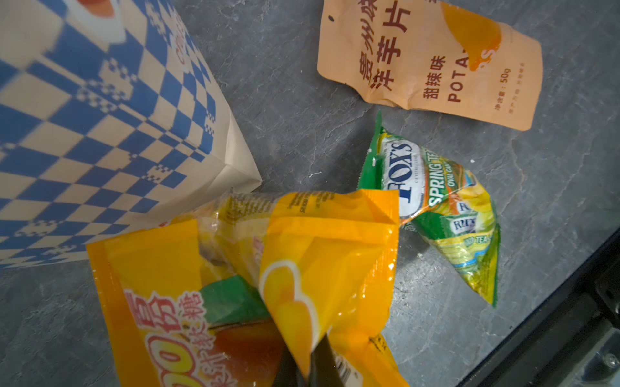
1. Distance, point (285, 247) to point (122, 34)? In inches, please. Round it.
About 4 in.
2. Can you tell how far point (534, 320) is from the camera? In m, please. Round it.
About 0.23 m.
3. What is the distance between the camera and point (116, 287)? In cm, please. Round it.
About 10 cm.
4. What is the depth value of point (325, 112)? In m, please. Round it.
About 0.26 m.
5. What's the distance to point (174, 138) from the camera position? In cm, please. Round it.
About 11 cm.
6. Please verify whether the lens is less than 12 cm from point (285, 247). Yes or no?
Yes.
